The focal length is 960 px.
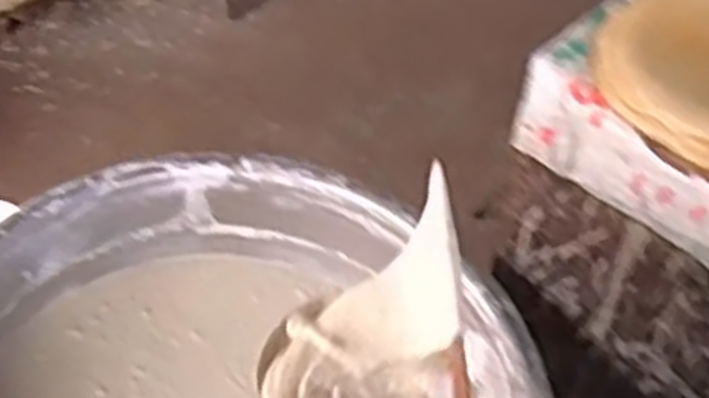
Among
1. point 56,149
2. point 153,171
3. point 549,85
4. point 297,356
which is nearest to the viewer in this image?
point 297,356

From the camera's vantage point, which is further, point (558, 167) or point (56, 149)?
point (56, 149)

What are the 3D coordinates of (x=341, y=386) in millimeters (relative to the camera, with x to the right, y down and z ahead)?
(-8, 96, 503)

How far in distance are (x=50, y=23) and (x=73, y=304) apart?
1.483 meters

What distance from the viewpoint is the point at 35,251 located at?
0.981 metres

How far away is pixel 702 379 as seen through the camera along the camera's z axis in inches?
52.09

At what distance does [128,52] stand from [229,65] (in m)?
0.243

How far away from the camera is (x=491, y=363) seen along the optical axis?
2.956ft

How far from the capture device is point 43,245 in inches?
38.68

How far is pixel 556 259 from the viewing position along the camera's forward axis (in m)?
1.415

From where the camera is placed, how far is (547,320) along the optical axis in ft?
5.041

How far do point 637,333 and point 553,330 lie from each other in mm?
169

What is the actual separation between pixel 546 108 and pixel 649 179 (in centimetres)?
15.7

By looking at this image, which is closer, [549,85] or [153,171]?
[153,171]

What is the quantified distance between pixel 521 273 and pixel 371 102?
2.487ft

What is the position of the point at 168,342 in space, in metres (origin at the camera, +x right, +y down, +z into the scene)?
(-0.195, 0.150, 0.999)

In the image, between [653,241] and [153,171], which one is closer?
[153,171]

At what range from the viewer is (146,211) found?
1.027 meters

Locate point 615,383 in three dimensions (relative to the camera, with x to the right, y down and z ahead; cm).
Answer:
(36.9, 26.4, 148.6)

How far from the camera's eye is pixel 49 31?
2.302 metres

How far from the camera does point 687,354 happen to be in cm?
132.1

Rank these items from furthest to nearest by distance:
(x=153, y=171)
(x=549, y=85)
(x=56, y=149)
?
(x=56, y=149), (x=549, y=85), (x=153, y=171)

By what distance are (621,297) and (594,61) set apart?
1.092 feet
